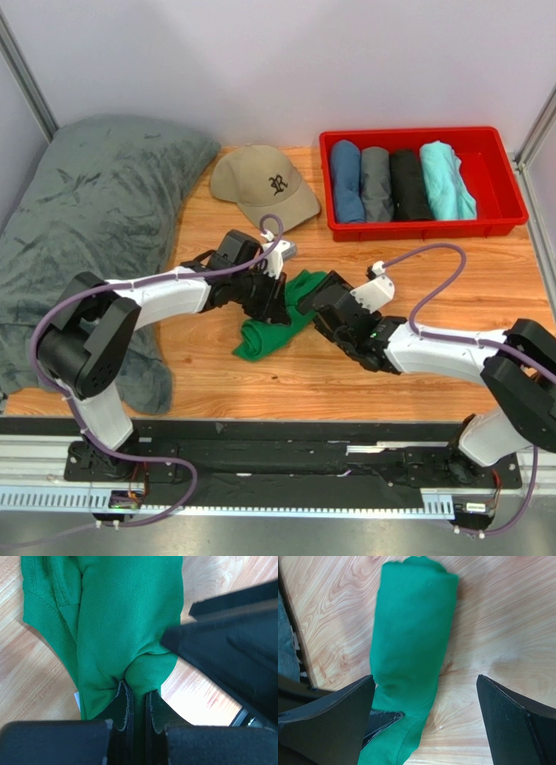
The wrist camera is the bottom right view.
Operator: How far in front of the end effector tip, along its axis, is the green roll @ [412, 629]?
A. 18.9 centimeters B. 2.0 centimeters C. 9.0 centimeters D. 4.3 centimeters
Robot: D. 4.3 centimeters
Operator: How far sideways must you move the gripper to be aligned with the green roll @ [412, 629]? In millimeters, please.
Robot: Left by 11 millimeters.
